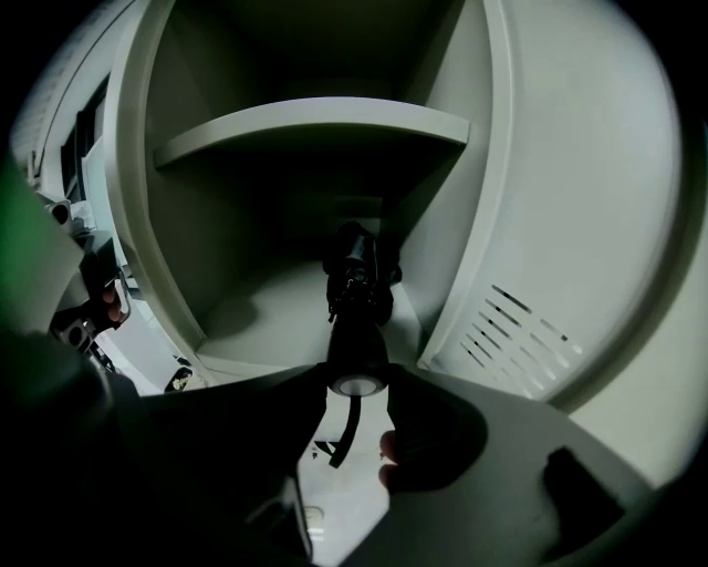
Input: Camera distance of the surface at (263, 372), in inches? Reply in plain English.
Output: The estimated depth of the surface at (263, 372) from the camera is 5.7 in.
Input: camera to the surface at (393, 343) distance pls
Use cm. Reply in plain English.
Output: The surface at (393, 343) sits 17.3 cm from the camera.
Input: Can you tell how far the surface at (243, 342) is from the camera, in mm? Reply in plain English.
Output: The estimated depth of the surface at (243, 342) from the camera is 157 mm.
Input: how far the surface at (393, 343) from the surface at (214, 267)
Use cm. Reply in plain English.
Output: The segment joining the surface at (393, 343) and the surface at (214, 267) has a length of 25.0 cm.
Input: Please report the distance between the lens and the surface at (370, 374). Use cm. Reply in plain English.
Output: Seen from the camera, the surface at (370, 374) lies at a depth of 9.2 cm.
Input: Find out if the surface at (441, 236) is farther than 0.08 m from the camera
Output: yes
